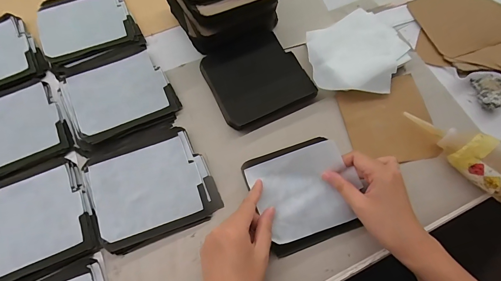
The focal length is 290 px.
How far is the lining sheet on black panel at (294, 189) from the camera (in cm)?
37.4
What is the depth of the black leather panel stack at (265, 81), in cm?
45.2
